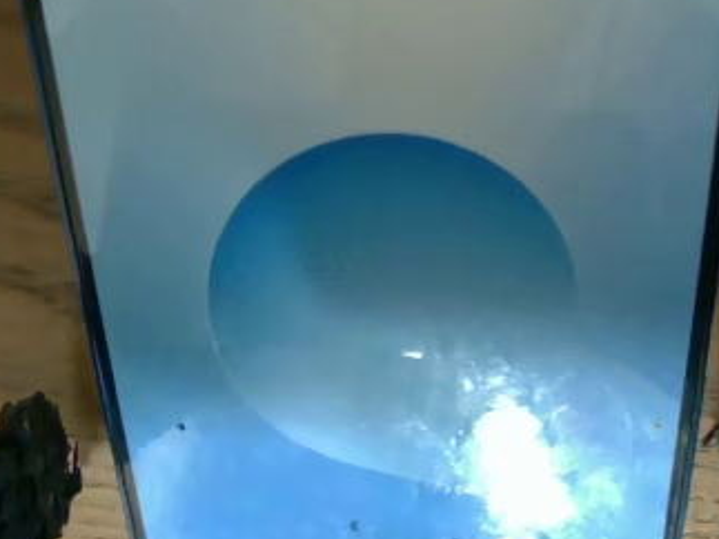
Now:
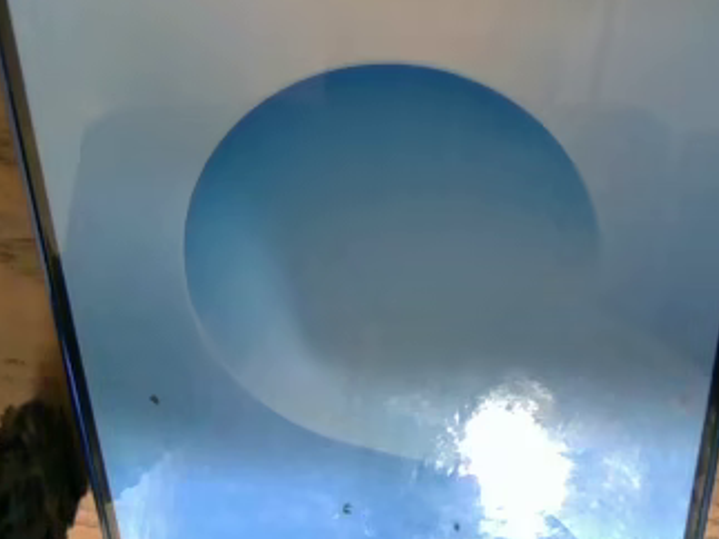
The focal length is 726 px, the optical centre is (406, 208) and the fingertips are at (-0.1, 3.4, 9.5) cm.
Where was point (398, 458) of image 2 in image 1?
[400, 479]
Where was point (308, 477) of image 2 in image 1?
[317, 497]
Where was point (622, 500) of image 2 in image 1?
[604, 516]
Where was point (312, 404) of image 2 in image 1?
[320, 429]
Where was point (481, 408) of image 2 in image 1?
[475, 433]
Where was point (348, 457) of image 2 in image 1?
[354, 478]
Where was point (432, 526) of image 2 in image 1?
out of view
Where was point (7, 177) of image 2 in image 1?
[51, 228]
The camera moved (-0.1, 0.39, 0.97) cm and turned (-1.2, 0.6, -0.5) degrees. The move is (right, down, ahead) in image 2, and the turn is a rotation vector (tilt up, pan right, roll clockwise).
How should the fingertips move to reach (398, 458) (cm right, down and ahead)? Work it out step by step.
Same point in image 1: (400, 479)
Lens distortion: small
With the camera's turn undone = (400, 479) rotated by (1.2, -0.6, 0.5) degrees = (390, 462)
Parallax in x = 390 − 398 = -8 px, too small to triangulate
Estimated depth ≈ 8.5 cm
Right of the camera = (x − centre x) × depth / focal length = (398 − 406) × 8.5 / 726 = -0.1 cm
Down from the camera = (y − centre y) × depth / focal length = (458 − 208) × 8.5 / 726 = 2.9 cm
Offset = (right, down, depth) − fingertips = (-0.1, 2.9, 8.5) − (-0.1, 3.4, 9.5) = (0.0, -0.5, -1.0) cm
Between the fingers? yes
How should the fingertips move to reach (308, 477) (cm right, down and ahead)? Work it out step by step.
Same point in image 1: (317, 497)
Lens distortion: small
With the camera's turn undone = (317, 497) rotated by (1.2, -0.6, 0.5) degrees = (308, 479)
Parallax in y = 479 − 477 = 2 px, too small to triangulate
Estimated depth ≈ 8.6 cm
Right of the camera = (x − centre x) × depth / focal length = (308 − 406) × 8.6 / 726 = -1.2 cm
Down from the camera = (y − centre y) × depth / focal length = (477 − 208) × 8.6 / 726 = 3.2 cm
Offset = (right, down, depth) − fingertips = (-1.2, 3.2, 8.6) − (-0.1, 3.4, 9.5) = (-1.1, -0.2, -0.9) cm
Between the fingers? yes
